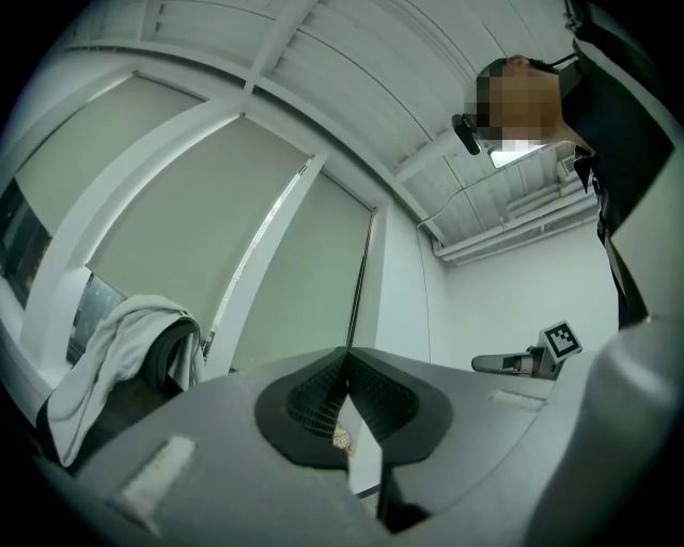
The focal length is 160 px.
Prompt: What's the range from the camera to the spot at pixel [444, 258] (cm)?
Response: I'd estimate 201.7 centimeters.

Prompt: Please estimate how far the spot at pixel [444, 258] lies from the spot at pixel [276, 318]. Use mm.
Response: I'd say 2178 millimeters.

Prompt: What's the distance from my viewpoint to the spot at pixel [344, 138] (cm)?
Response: About 116.7 centimeters from the camera.

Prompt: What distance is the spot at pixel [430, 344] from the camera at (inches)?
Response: I'd estimate 52.9 inches.

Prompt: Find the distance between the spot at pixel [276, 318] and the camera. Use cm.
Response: 86.3 centimeters, roughly.

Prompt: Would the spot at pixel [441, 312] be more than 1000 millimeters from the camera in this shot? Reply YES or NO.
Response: YES

